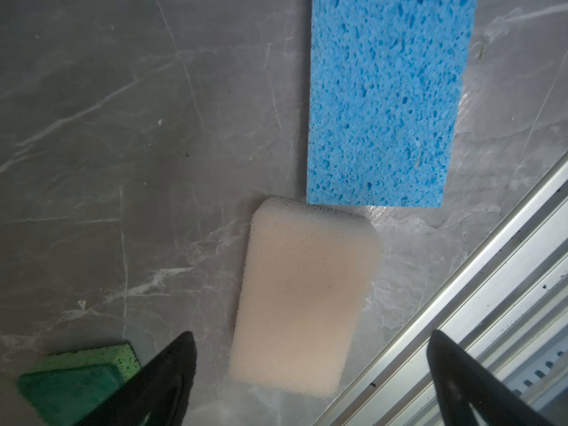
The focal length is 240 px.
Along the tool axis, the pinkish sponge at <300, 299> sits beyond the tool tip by 36 millimeters.
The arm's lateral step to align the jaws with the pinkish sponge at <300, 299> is 7 millimeters left.
